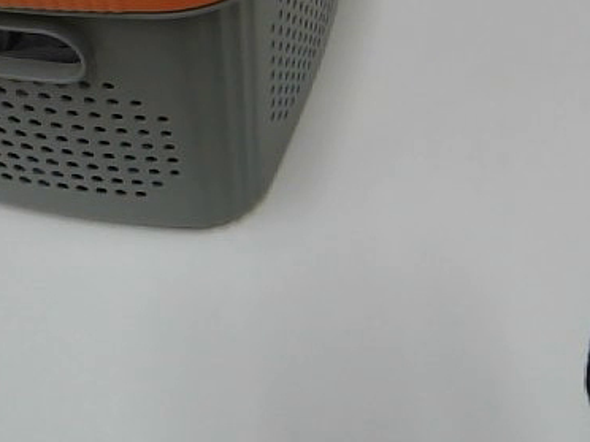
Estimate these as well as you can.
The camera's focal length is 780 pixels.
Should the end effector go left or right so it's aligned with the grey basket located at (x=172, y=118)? left
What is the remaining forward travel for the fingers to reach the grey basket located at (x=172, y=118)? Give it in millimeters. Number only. 224
